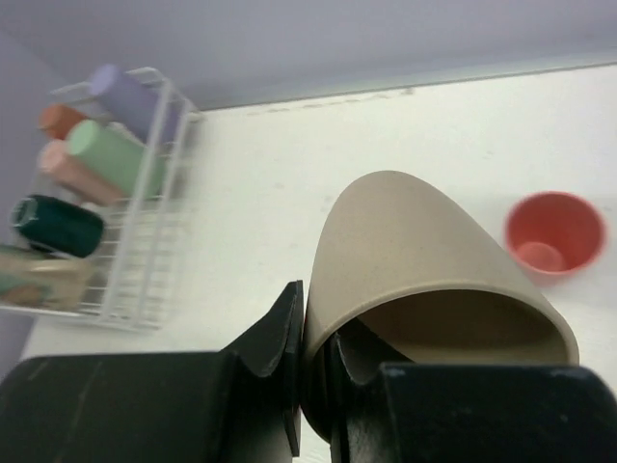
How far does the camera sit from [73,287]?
59.3cm

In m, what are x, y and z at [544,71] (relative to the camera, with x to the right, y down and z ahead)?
(0.304, -0.221, 0.500)

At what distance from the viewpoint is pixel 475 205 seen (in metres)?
0.467

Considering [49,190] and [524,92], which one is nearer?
[524,92]

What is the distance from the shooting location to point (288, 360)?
0.240 ft

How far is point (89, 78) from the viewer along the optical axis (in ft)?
2.450

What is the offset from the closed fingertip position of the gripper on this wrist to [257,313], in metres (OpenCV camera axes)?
(-0.081, 0.089, 0.383)

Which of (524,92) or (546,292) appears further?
(524,92)

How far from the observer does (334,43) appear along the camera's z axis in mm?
556

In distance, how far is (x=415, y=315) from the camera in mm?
153

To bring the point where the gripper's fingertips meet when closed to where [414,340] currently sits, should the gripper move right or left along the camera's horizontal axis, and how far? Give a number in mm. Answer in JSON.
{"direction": "right", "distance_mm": 40}

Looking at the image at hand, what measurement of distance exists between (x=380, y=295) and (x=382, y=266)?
13 millimetres

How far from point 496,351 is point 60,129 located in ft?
2.457

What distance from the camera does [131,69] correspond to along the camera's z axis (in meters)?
0.696

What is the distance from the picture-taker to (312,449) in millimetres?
444

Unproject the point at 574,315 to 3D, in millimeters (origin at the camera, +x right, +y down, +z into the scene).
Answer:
(268, 82, 390)

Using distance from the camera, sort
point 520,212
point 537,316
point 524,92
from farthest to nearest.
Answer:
point 524,92 → point 520,212 → point 537,316

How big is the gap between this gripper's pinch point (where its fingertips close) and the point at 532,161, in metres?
0.423

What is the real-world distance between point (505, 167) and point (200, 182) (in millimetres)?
479

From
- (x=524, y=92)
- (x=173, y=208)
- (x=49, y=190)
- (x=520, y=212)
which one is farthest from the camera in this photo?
(x=49, y=190)

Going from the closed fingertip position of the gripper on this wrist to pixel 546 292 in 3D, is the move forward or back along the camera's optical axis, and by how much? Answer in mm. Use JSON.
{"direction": "forward", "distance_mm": 258}

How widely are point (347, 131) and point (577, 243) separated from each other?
342 mm

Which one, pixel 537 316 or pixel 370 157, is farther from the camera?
pixel 370 157

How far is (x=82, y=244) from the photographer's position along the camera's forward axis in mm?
615

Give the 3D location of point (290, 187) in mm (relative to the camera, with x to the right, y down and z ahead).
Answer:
(-39, -77, 584)

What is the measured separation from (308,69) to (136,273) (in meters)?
0.448

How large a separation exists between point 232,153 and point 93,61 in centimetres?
32.1
